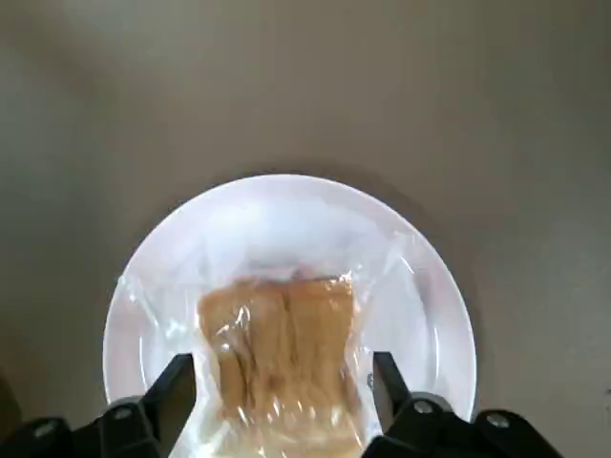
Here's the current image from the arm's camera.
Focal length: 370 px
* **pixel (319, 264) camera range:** 19.4 centimeters
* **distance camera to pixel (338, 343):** 18.0 centimeters
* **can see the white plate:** yes
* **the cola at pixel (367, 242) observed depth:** not in the image
